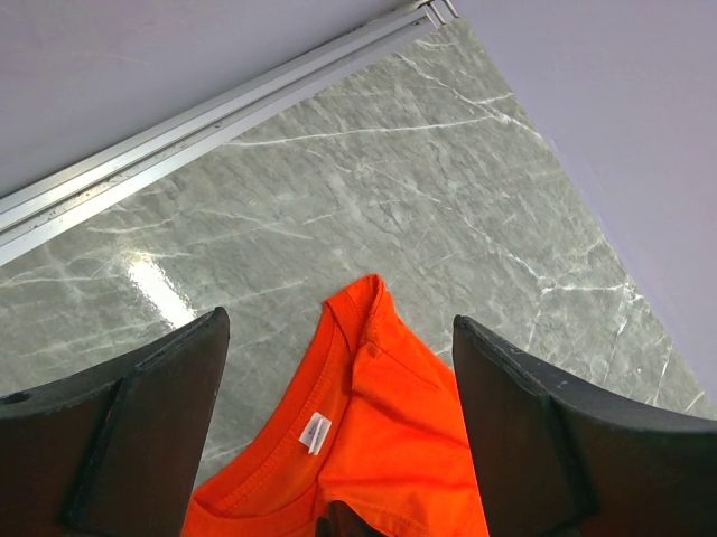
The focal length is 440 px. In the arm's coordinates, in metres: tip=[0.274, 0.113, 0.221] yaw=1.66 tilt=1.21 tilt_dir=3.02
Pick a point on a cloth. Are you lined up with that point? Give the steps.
Cloth: at (392, 459)
Where the gripper would land if it went straight down: (213, 359)
Gap right in the image ≈ 0.155 m
Gap up in the image ≈ -0.076 m
Image right, in the arm's axes = (cos(yaw), sin(yaw)) = (cos(1.66), sin(1.66)) = (-0.089, 0.996)
Image up, in the arm's axes = (-sin(yaw), cos(yaw)) = (-0.996, -0.089)
Move = gap right * image right + gap up * image up = 0.155 * (-0.089, 0.996) + (-0.076) * (-0.996, -0.089) = (0.062, 0.161) m
Goal = tip + move = (0.274, 0.113) + (0.062, 0.161) = (0.336, 0.274) m
Distance to move = sqrt(0.062^2 + 0.161^2) = 0.173 m
Lined up (within 0.02 m)? 0.173 >= 0.02, so no
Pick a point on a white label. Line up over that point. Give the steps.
White label: at (315, 433)
Where the gripper would land if it went straight down: (213, 359)
Gap right in the image ≈ 0.081 m
Gap up in the image ≈ -0.053 m
Image right, in the arm's axes = (cos(yaw), sin(yaw)) = (cos(1.66), sin(1.66)) = (-0.089, 0.996)
Image up, in the arm's axes = (-sin(yaw), cos(yaw)) = (-0.996, -0.089)
Move = gap right * image right + gap up * image up = 0.081 * (-0.089, 0.996) + (-0.053) * (-0.996, -0.089) = (0.046, 0.085) m
Goal = tip + move = (0.274, 0.113) + (0.046, 0.085) = (0.320, 0.198) m
Distance to move = sqrt(0.046^2 + 0.085^2) = 0.097 m
Lined up already (within 0.02 m)? 0.097 >= 0.02, so no
